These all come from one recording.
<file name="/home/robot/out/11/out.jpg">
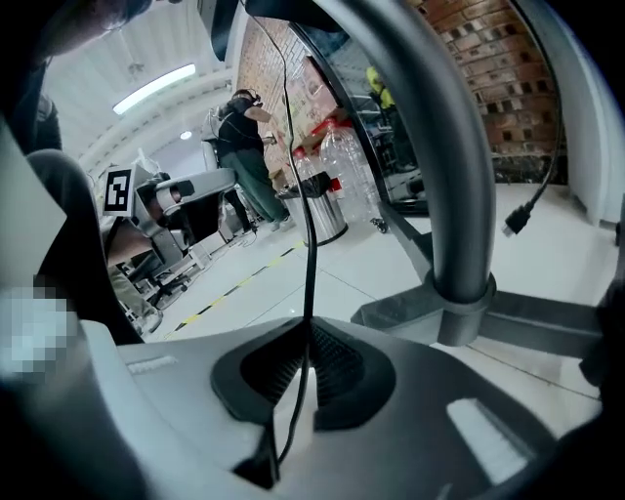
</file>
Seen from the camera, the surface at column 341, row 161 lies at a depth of 55.7 centimeters.
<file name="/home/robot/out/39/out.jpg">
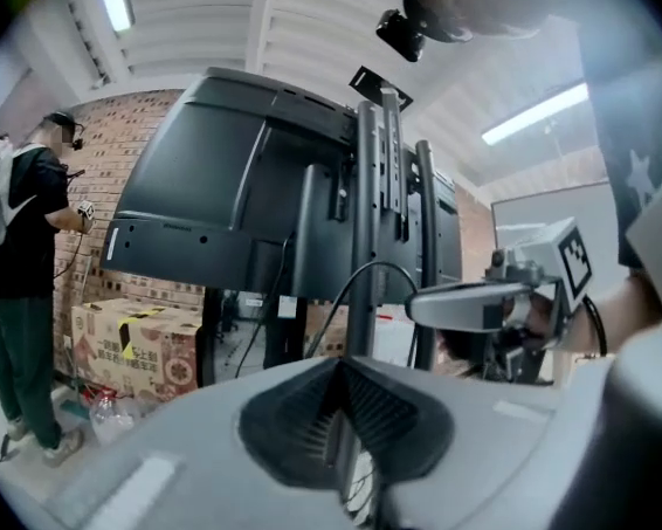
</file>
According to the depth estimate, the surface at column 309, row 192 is 35.9 centimeters from the camera.
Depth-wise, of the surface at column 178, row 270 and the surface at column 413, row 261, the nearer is the surface at column 178, row 270.
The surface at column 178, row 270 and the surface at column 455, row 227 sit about 92.9 centimeters from each other.
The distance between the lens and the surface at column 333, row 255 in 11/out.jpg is 52.2 centimeters.
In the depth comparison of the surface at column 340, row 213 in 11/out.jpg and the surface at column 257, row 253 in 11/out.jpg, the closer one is the surface at column 340, row 213 in 11/out.jpg.
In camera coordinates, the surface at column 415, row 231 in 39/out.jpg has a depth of 49.5 centimeters.
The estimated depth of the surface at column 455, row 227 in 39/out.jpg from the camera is 67.8 centimeters.
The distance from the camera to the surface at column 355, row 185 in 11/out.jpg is 60.0 centimeters.
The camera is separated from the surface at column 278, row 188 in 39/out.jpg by 34.9 centimeters.
